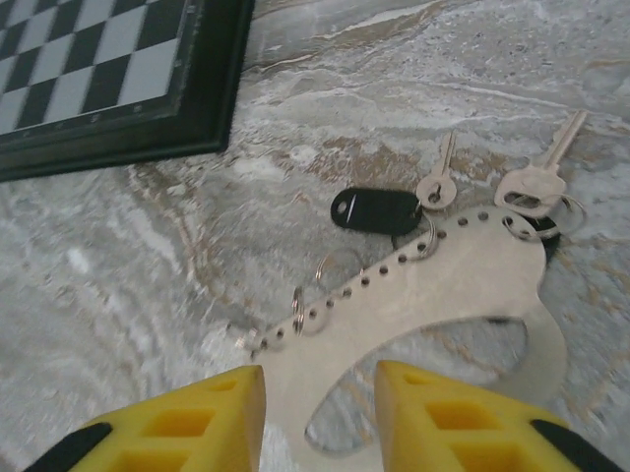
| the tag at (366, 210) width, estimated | 0.022 m |
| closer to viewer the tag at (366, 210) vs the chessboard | the tag |
